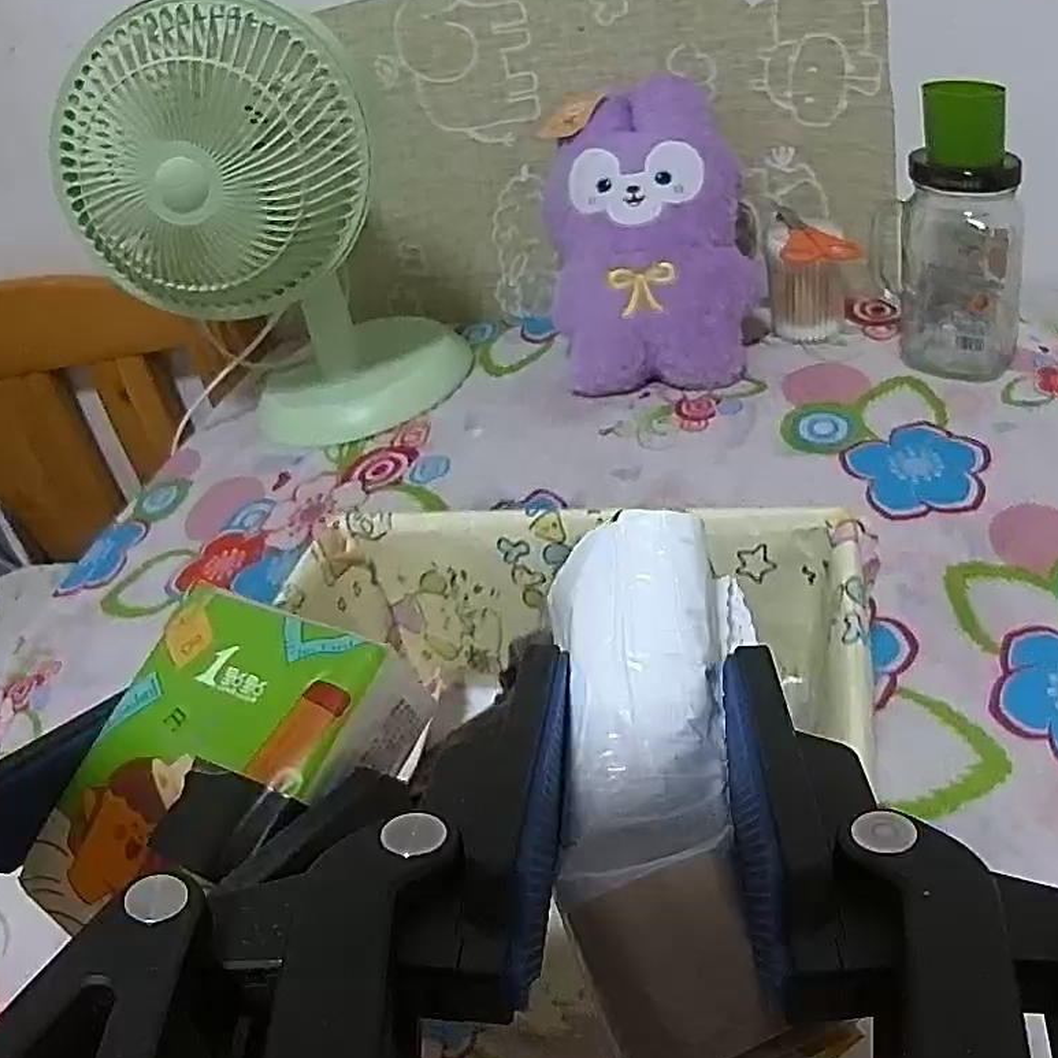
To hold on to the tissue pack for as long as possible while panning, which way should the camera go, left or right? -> left
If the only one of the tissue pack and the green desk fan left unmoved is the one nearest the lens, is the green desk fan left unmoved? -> no
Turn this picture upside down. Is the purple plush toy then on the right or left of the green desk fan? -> left
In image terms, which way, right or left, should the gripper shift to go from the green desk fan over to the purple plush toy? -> right
